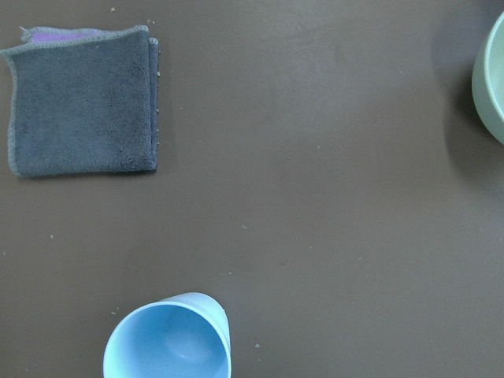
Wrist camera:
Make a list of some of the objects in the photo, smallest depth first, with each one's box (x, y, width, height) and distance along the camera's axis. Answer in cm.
1. light blue cup: [103, 293, 128, 85], 29.8 cm
2. gray folded cloth: [0, 26, 158, 151], 31.2 cm

